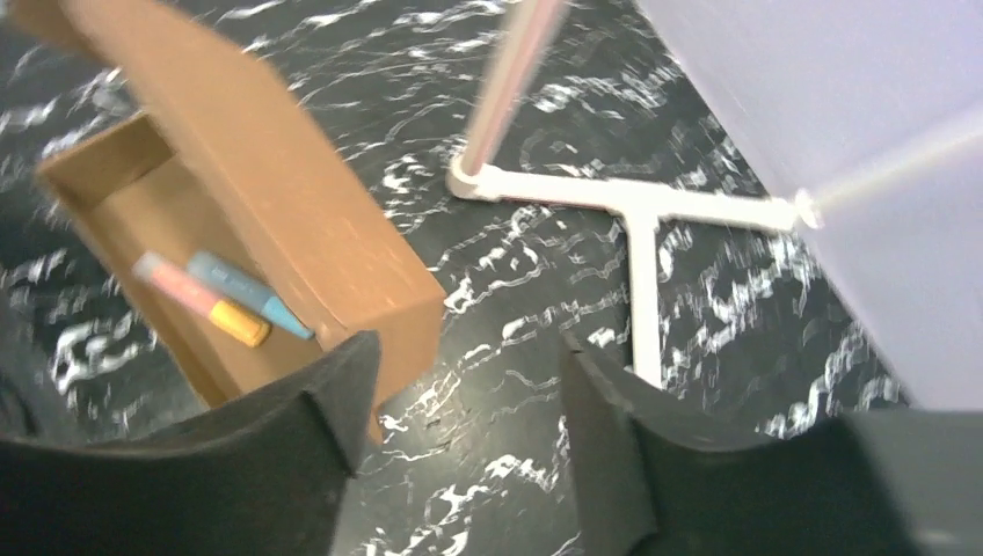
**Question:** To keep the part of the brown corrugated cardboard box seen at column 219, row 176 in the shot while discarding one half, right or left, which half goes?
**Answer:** right

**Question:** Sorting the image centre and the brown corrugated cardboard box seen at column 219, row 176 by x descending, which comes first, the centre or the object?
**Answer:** the centre

